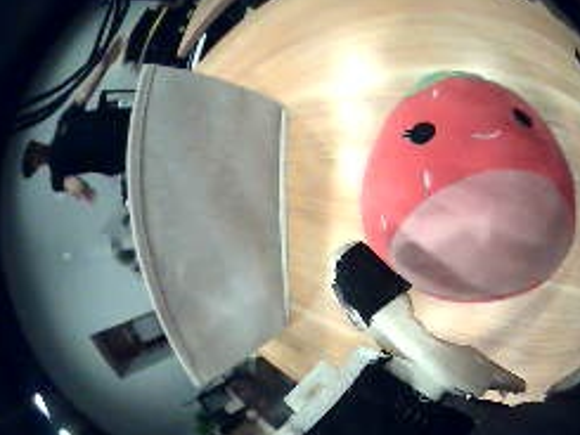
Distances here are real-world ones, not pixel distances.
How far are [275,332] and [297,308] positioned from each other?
0.049 m

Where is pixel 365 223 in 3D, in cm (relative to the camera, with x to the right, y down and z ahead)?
(4.0, 0.3, 8.9)

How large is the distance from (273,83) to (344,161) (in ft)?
0.510

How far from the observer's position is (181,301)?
0.135 m

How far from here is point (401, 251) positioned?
0.210ft

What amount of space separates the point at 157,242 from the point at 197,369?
0.468ft

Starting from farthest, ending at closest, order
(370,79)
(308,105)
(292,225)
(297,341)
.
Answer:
(297,341) → (292,225) → (308,105) → (370,79)

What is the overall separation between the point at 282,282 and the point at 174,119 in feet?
0.711

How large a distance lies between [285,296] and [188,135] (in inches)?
8.74

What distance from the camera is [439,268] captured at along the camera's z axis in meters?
0.052

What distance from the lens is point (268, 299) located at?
0.216m

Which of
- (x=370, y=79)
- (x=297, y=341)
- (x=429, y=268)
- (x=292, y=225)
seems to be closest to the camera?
(x=429, y=268)

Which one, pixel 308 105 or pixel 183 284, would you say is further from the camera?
pixel 308 105

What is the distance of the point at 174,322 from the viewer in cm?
12.7

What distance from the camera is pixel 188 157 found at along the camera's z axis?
133 mm

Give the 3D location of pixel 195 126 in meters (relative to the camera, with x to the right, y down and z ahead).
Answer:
(-0.080, -0.076, 0.133)

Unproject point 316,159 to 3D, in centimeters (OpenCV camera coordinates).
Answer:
(2.6, -6.1, 18.1)

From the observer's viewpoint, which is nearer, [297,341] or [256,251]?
[256,251]

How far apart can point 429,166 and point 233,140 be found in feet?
0.523

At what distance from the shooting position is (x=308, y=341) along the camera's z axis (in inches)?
9.20

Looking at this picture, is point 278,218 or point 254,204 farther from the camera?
point 278,218

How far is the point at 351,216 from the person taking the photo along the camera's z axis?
16.2 cm

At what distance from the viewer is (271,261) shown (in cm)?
21.4
